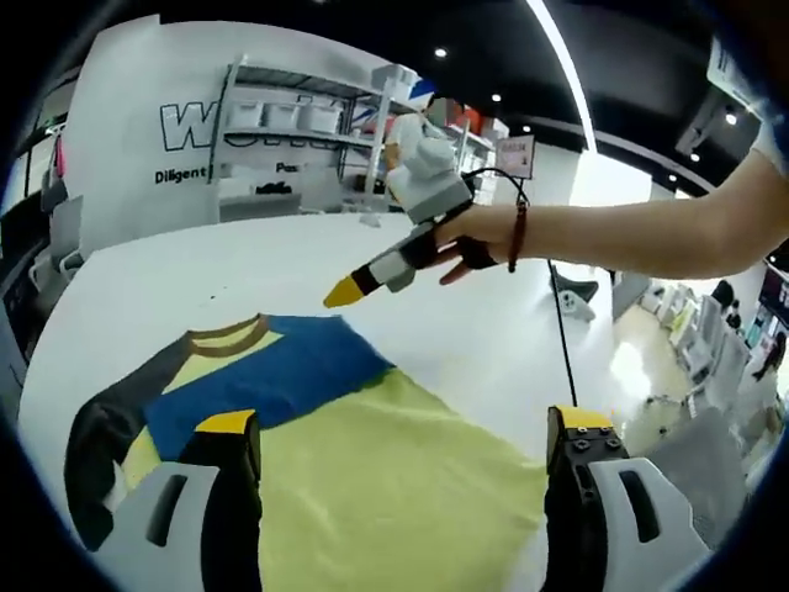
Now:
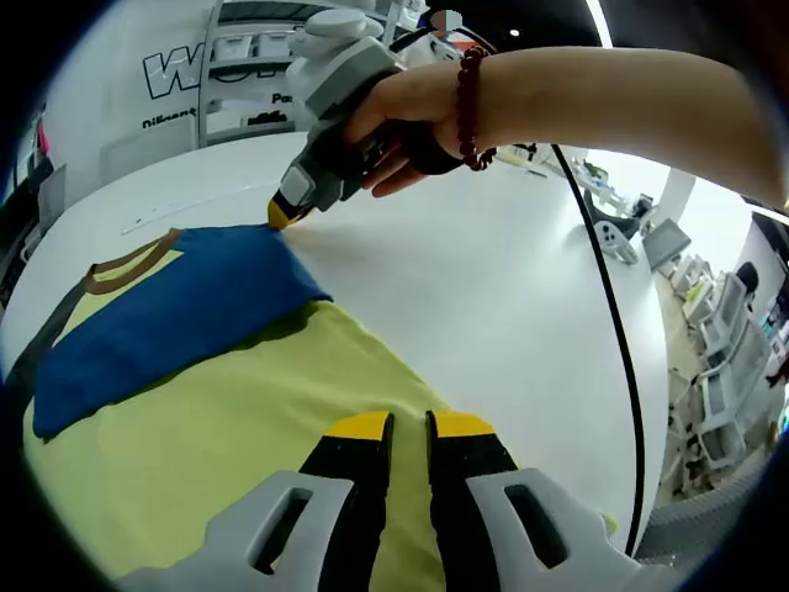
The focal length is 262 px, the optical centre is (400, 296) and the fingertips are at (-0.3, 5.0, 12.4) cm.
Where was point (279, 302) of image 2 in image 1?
[369, 369]
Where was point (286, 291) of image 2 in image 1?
[370, 362]
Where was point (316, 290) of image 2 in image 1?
[387, 362]
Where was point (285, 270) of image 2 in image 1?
[365, 350]
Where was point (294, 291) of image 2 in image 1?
[375, 362]
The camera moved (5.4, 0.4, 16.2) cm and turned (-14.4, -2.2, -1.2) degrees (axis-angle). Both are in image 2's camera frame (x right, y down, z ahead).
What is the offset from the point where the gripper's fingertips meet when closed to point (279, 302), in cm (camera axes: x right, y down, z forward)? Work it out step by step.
Match in image 1: (369, 369)
Lens distortion: too large to triangulate
Depth by eye: about 15.5 cm
Right of the camera: about -7.8 cm
Down from the camera: about 0.4 cm
Offset = (right, down, depth) - fingertips = (-7.8, 0.4, 15.5) - (-0.3, 5.0, 12.4) = (-7.5, -4.6, 3.1) cm
If I closed now, would that point be between the fingertips? no
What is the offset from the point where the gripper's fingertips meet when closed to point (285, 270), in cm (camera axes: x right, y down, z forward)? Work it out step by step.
Match in image 1: (365, 350)
Lens distortion: too large to triangulate
Depth by eye: about 17.9 cm
Right of the camera: about -8.5 cm
Down from the camera: about -1.9 cm
Offset = (right, down, depth) - fingertips = (-8.5, -1.9, 17.9) - (-0.3, 5.0, 12.4) = (-8.2, -6.9, 5.5) cm
If I closed now, would that point be between the fingertips? no
